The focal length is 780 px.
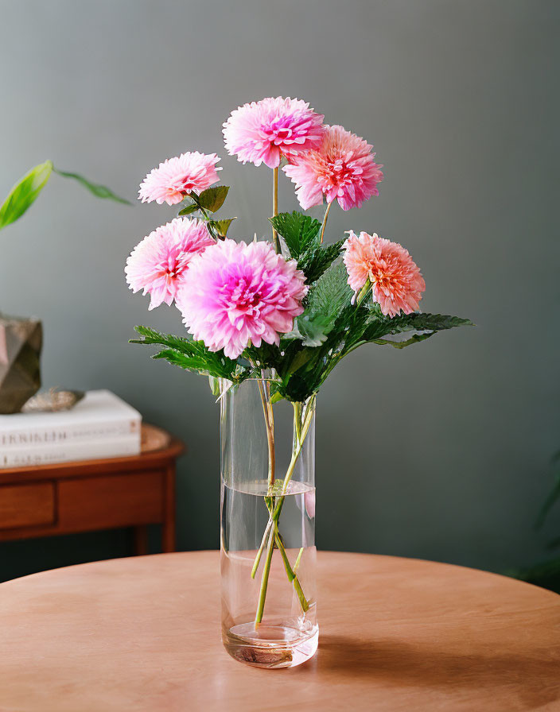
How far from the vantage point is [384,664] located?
2.58 ft

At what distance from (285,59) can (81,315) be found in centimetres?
74

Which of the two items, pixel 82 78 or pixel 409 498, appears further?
pixel 409 498

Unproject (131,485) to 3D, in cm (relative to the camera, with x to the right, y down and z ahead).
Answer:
(-28, 24, 146)

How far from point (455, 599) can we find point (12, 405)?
35.9 inches

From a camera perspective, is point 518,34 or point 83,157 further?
point 518,34

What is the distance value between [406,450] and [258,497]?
4.31 feet

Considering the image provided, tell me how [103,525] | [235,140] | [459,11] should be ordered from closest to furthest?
[235,140] < [103,525] < [459,11]

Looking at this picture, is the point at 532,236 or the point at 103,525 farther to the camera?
the point at 532,236

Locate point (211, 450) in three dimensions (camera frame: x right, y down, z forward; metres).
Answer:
(-0.16, 0.22, 1.83)

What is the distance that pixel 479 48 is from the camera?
195cm

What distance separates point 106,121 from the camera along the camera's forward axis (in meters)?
1.66

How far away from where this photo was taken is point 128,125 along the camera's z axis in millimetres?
1675

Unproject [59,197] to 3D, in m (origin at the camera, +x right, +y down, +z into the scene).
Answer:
(-0.47, -0.33, 1.65)

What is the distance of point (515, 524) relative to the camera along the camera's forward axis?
216 cm

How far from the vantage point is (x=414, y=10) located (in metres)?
1.87

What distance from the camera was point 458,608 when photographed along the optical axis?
93cm

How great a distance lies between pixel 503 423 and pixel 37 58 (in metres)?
1.44

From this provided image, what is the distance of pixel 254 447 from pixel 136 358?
104 cm

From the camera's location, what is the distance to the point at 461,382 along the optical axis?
6.72 ft

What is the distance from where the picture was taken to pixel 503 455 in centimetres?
212

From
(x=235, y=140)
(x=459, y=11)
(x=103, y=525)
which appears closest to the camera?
(x=235, y=140)

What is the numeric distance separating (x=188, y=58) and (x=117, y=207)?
0.36 m
